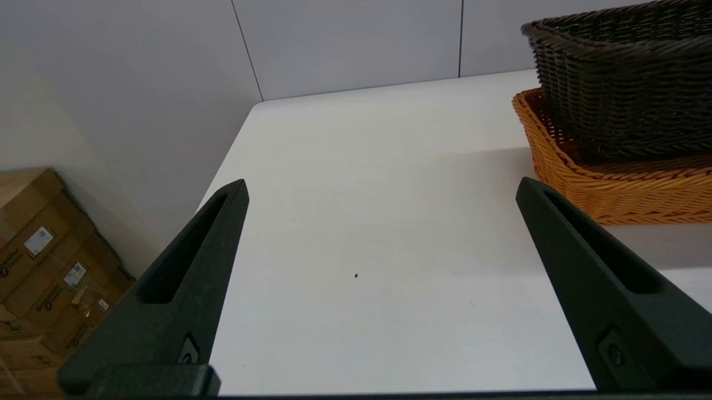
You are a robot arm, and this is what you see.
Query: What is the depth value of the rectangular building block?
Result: I don't see the rectangular building block anywhere in the frame.
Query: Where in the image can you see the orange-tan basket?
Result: (x=612, y=189)
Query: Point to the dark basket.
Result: (x=629, y=83)
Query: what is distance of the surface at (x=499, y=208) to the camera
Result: I'd estimate 41.7 cm.
